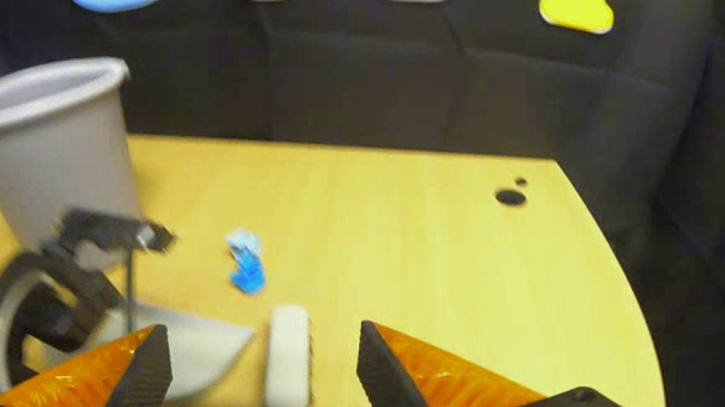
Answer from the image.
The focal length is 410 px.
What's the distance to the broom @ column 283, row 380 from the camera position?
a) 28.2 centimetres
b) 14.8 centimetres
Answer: a
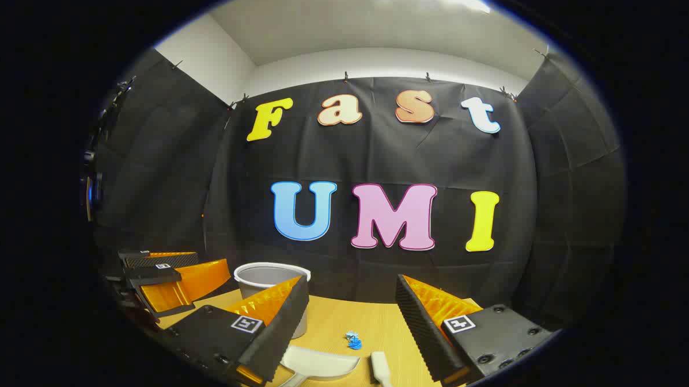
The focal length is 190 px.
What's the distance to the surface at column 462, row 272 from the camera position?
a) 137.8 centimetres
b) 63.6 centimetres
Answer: b
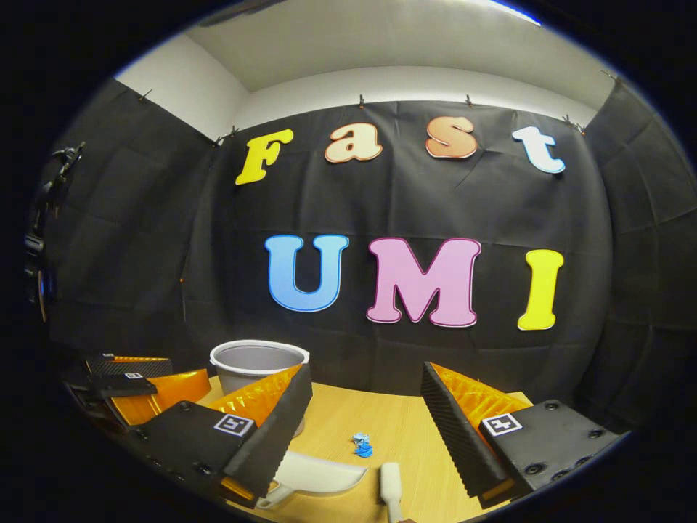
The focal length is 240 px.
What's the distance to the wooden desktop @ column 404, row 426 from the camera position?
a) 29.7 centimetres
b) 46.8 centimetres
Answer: b
